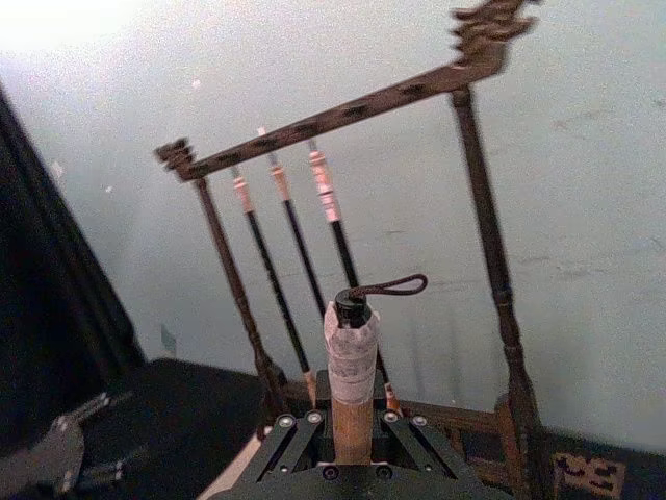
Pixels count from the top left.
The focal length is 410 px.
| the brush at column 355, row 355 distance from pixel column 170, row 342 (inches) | 33.7 |
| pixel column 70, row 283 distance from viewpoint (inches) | 35.3 |
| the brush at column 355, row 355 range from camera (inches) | 4.3 |
